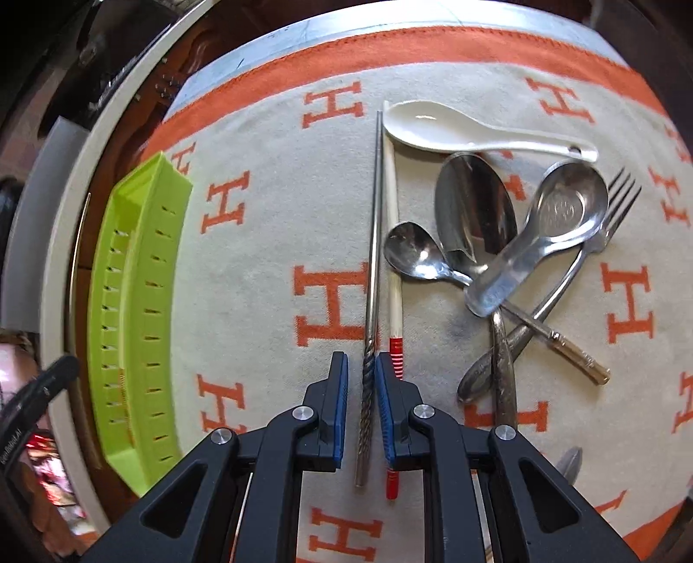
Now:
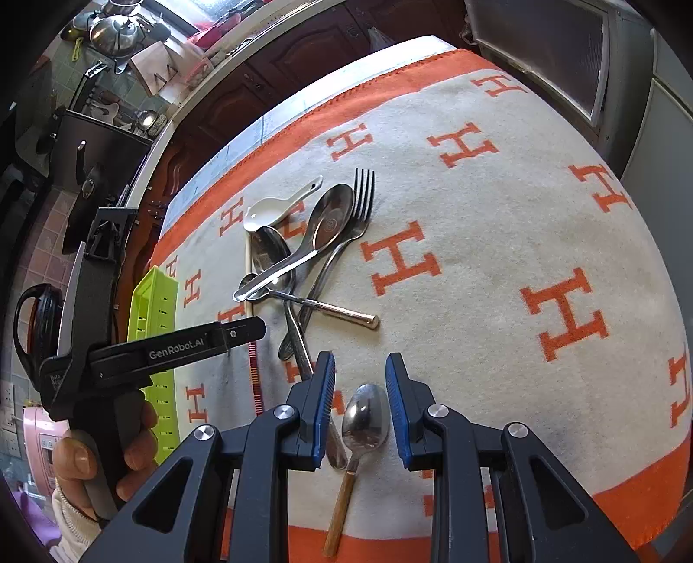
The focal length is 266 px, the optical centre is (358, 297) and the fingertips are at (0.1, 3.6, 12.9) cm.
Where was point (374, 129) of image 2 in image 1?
[592, 110]
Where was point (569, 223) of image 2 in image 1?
out of view
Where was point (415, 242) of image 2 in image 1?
[644, 292]
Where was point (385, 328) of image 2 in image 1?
[606, 387]
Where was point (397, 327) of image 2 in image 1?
[615, 388]
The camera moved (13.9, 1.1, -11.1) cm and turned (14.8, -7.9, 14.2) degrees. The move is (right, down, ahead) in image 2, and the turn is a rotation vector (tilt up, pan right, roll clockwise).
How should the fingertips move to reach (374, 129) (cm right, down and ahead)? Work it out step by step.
Same point in image 1: (592, 110)
Lens distortion: too large to triangulate
Estimated depth ≈ 22.6 cm
Right of the camera ≈ 1.6 cm
Down from the camera ≈ -16.7 cm
Offset = (right, down, depth) − fingertips = (1.6, -16.7, 22.6) − (0.1, 3.6, 12.9) = (1.5, -20.3, 9.7) cm
Is that point where the fingertips would close? no
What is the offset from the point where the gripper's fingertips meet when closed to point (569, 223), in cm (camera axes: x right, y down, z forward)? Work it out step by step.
Same point in image 1: out of view, so can't triangulate
Estimated depth ≈ 12.6 cm
Right of the camera ≈ 13.6 cm
Down from the camera ≈ -4.8 cm
Offset = (right, down, depth) − fingertips = (13.6, -4.8, 12.6) − (0.1, 3.6, 12.9) = (13.5, -8.4, -0.3) cm
Is that point where the fingertips would close? no
